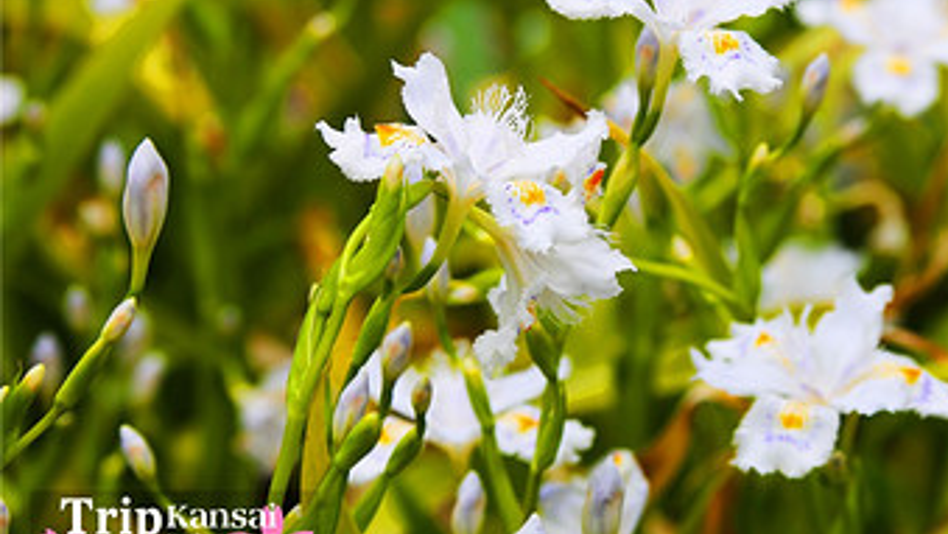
Give me the depth of the green stem at column 303, row 403. I need it in millimetres. Leave out the unit.
401
